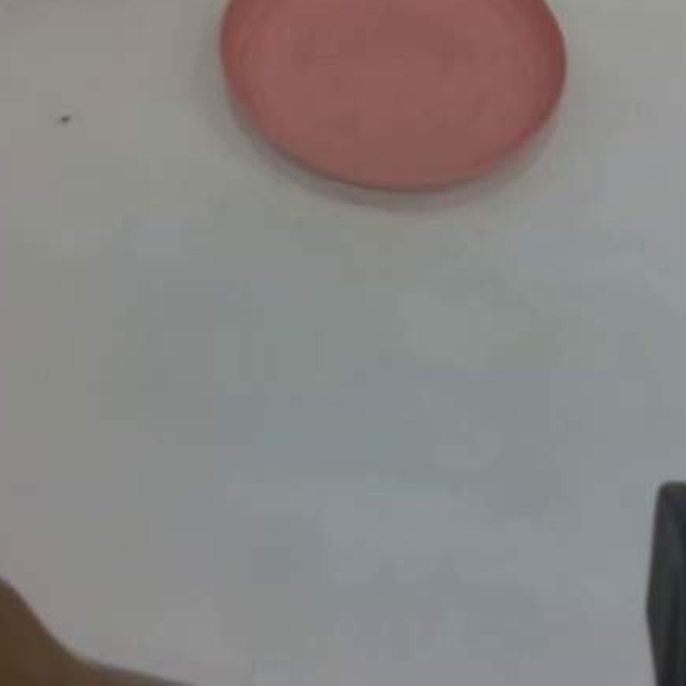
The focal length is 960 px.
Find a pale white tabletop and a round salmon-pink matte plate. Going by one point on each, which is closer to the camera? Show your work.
Pale white tabletop: at (387, 401), depth ≈ 47.1 cm
Round salmon-pink matte plate: at (393, 56), depth ≈ 58.5 cm
Compare the depths: 47.1 < 58.5
Closer: pale white tabletop
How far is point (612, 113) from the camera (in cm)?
58.2
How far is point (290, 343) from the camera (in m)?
0.483
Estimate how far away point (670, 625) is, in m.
0.110
